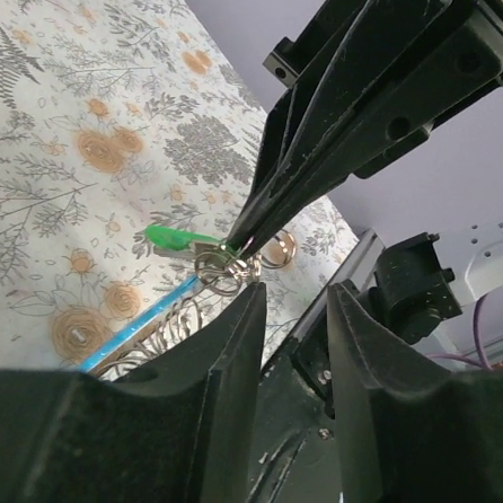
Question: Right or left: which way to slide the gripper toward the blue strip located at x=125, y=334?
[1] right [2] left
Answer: [2]

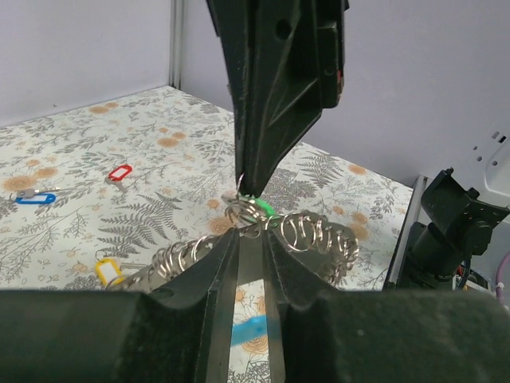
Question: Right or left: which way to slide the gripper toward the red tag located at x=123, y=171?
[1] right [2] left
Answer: [2]

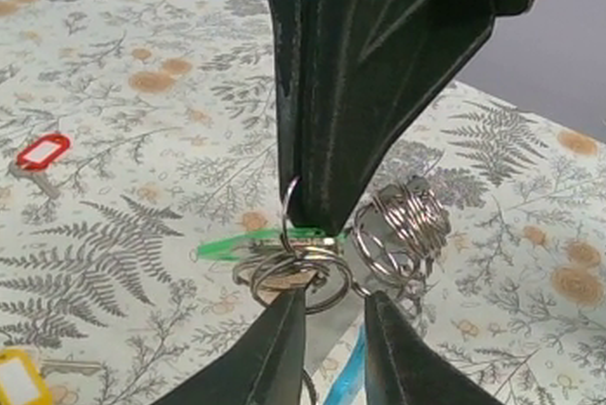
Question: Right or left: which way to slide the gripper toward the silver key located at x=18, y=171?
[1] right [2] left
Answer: [2]

